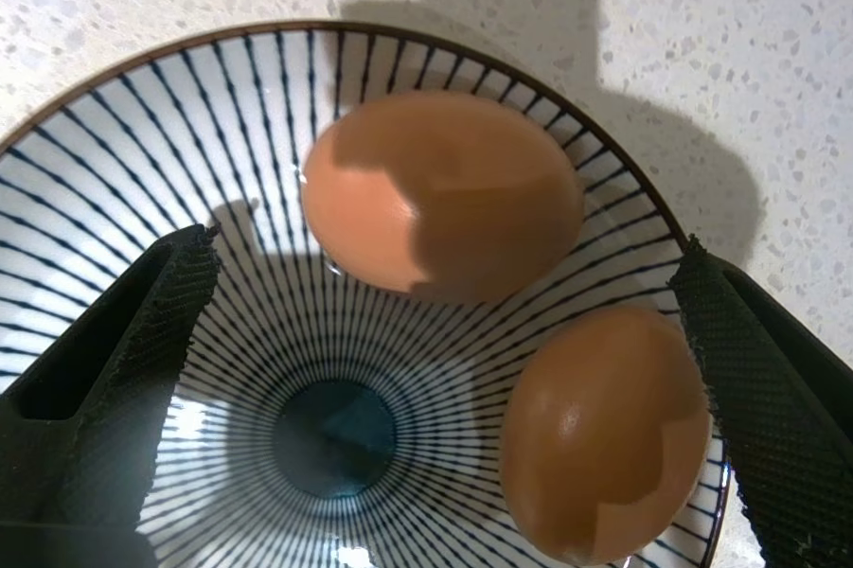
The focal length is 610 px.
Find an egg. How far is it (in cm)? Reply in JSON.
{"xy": [605, 424], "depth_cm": 12.5}
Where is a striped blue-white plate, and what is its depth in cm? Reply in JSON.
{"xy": [256, 540], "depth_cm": 15.4}
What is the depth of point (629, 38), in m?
0.165
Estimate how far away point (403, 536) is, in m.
0.161
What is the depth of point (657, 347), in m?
0.130
